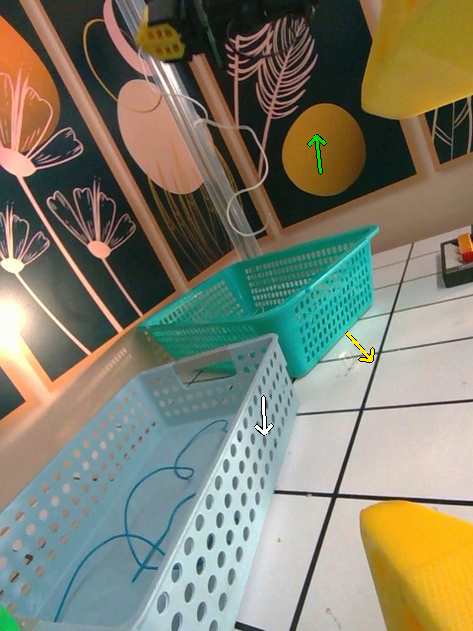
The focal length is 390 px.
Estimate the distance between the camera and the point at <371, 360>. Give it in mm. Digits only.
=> 436
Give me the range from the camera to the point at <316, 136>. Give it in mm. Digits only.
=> 803
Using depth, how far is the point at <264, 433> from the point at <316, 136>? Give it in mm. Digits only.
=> 686
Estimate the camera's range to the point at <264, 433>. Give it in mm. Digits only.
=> 325
